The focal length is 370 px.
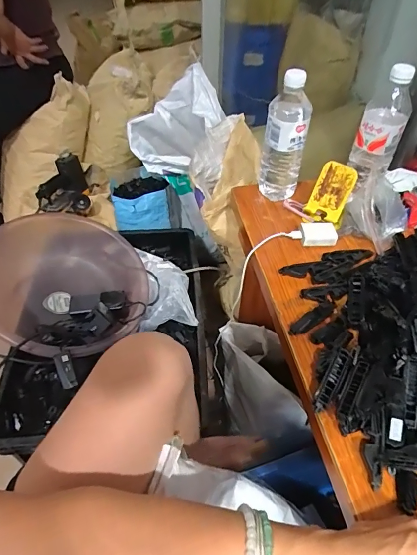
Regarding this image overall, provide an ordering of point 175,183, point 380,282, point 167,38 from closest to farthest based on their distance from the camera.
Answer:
point 380,282 < point 175,183 < point 167,38

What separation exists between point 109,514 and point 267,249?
1.386 ft

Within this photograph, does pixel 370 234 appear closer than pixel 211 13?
Yes

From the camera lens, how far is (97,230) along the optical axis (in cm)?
98.7

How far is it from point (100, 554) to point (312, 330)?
1.077 feet

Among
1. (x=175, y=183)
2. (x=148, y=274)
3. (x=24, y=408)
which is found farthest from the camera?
(x=175, y=183)

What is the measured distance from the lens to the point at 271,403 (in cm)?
77.2

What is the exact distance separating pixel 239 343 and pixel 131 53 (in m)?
1.240

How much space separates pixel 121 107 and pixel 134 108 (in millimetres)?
44

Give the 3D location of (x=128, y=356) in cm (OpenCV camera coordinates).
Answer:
(-7.2, 7.1, 33.3)

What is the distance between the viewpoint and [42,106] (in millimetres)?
1232

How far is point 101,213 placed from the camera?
1356 millimetres

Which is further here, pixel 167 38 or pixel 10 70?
pixel 167 38

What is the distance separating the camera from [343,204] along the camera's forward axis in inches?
23.82

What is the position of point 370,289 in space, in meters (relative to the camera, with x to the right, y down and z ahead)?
(0.216, 0.016, 0.490)

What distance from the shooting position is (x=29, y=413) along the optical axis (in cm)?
74.8

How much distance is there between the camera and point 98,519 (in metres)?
0.266

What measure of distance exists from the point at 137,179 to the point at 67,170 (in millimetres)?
352

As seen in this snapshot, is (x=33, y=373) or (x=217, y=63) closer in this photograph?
(x=33, y=373)

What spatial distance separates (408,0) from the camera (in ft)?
4.279

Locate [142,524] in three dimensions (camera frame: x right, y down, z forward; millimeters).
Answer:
(-50, 185, 275)

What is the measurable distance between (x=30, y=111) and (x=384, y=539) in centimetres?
146.0

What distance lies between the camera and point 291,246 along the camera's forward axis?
59.5 cm
